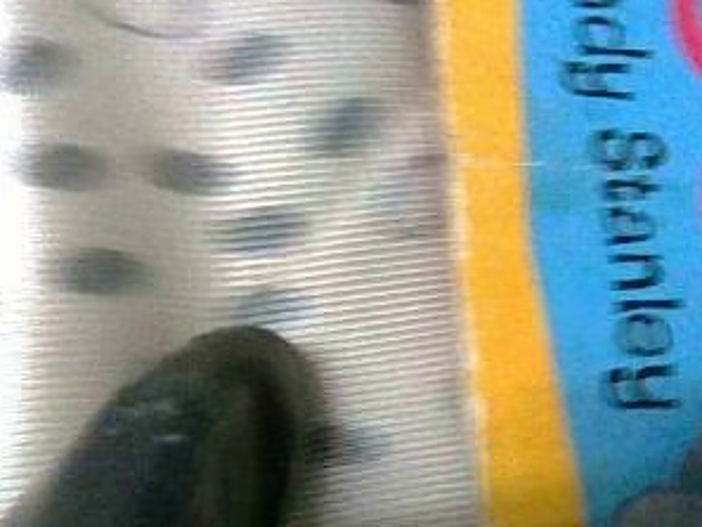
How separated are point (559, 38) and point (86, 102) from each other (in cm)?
5.4

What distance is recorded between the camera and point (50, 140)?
0.108 meters

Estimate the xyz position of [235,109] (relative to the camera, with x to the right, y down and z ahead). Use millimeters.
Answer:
(-13, -17, 112)

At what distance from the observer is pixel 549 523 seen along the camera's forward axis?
0.308 feet

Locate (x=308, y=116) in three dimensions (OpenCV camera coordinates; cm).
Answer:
(-0.4, -1.6, 11.1)

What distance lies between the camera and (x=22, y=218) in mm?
104

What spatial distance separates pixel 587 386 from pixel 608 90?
35mm

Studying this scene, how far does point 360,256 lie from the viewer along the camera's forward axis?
0.105 metres

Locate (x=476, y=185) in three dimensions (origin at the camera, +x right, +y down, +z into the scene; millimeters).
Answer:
(14, -9, 107)

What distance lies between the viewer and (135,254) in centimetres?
10.5

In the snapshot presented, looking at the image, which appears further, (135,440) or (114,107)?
(114,107)

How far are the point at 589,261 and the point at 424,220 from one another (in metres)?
0.019

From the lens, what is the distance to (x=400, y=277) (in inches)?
4.08

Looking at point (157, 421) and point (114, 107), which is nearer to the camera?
point (157, 421)

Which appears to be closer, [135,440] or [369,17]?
[135,440]

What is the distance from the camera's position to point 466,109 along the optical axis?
0.361 feet

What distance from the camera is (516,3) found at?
0.114 metres

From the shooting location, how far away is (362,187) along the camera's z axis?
10.7cm

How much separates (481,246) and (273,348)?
0.025m

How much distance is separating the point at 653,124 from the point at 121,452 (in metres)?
0.069
